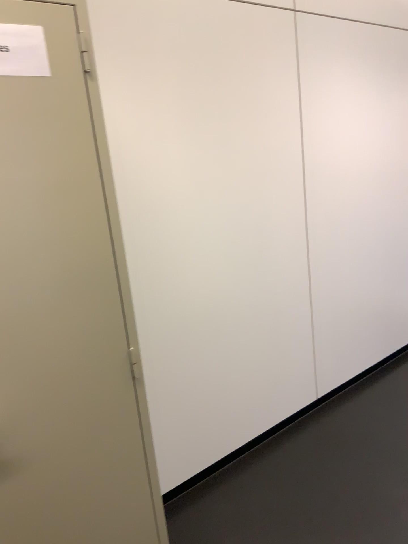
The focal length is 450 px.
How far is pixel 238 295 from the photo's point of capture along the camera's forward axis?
2188 millimetres

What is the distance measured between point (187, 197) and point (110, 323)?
2.89 ft

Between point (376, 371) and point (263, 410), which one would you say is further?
point (376, 371)

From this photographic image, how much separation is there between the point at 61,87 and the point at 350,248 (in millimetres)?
2085

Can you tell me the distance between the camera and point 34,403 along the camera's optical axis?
1.10 m

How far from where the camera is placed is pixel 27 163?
3.36ft

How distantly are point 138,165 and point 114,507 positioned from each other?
1.17 meters

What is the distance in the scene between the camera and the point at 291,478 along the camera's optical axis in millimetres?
2104

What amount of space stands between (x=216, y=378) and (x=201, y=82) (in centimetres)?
133

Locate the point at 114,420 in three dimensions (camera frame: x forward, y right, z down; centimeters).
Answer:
(124, -24, 42)

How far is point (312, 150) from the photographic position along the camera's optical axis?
7.92ft

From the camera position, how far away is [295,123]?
2305 millimetres

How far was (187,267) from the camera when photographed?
198 cm

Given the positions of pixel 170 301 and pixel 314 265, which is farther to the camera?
pixel 314 265

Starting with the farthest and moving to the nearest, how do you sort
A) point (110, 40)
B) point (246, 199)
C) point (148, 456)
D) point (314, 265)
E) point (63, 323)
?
point (314, 265), point (246, 199), point (110, 40), point (148, 456), point (63, 323)

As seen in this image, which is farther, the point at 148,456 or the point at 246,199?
the point at 246,199

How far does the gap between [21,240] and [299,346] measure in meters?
1.84

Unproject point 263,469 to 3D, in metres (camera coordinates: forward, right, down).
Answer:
(2.19, 0.29, 0.98)

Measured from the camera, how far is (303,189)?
2.40 meters

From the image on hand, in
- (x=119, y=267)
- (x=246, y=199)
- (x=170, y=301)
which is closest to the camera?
(x=119, y=267)

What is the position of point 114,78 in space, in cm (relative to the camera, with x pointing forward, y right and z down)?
(165, -32, -68)

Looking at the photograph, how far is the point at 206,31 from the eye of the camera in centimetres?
190

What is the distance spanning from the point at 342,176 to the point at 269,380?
122 centimetres
